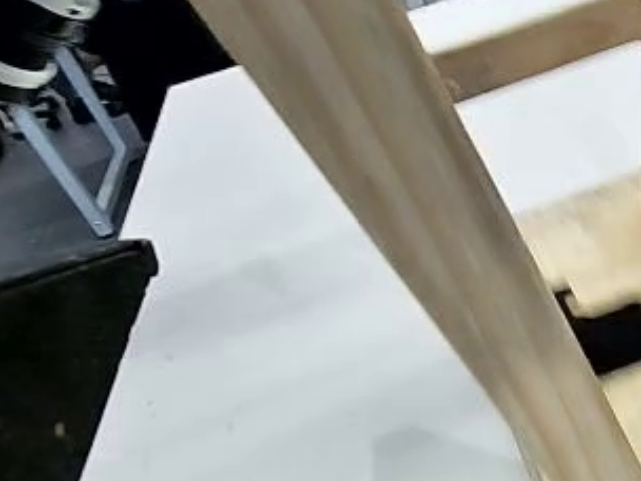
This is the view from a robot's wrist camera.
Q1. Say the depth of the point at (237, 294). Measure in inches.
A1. Approximately 16.8 inches.

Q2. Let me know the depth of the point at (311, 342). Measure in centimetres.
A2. 36.3 centimetres or so.

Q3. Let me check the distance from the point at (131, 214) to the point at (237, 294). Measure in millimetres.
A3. About 202 millimetres, straight-line.

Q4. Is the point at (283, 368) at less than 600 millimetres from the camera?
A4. yes

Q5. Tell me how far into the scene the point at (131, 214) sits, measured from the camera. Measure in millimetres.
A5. The depth is 590 millimetres.

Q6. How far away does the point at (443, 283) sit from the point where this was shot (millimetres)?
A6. I'd estimate 121 millimetres.

